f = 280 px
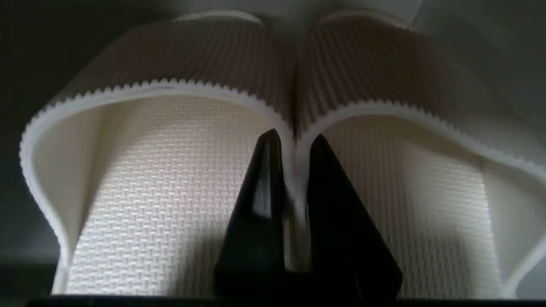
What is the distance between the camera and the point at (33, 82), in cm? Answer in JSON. {"value_cm": 20.8}
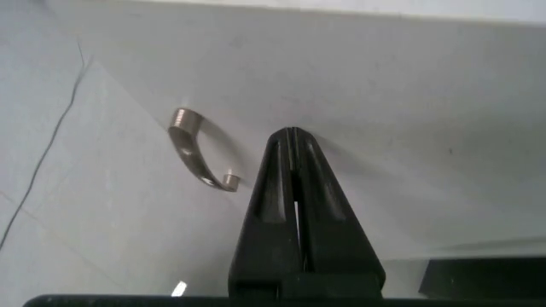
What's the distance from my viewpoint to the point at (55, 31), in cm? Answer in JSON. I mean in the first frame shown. {"value_cm": 19.3}
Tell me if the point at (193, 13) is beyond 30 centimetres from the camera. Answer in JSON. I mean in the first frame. {"value": false}
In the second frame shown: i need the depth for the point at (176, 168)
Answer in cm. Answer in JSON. {"value_cm": 94.3}
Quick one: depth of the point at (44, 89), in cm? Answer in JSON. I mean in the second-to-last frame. {"value_cm": 21.1}
